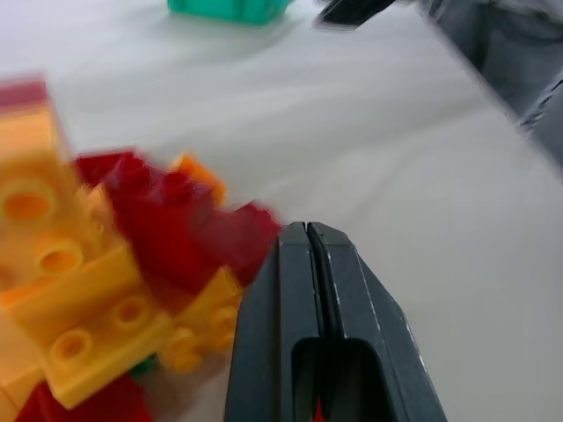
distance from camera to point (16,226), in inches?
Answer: It's roughly 3.1 in from the lens.
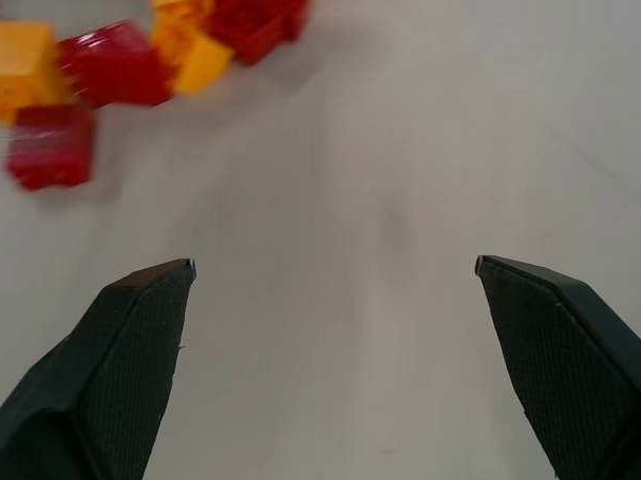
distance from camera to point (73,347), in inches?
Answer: It's roughly 2.4 in from the lens.
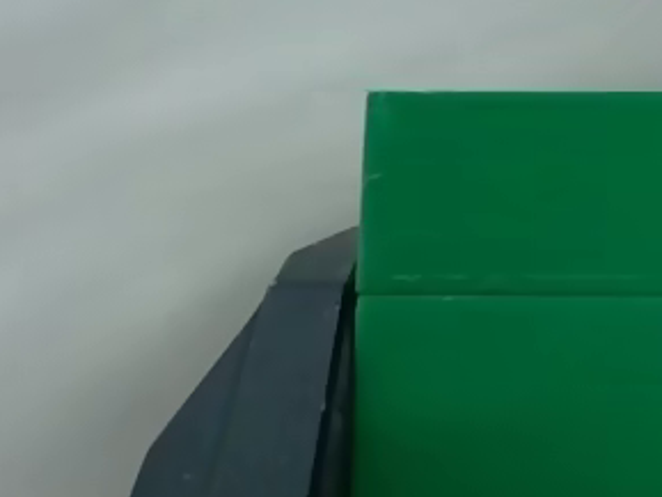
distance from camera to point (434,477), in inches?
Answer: It's roughly 2.7 in from the lens.
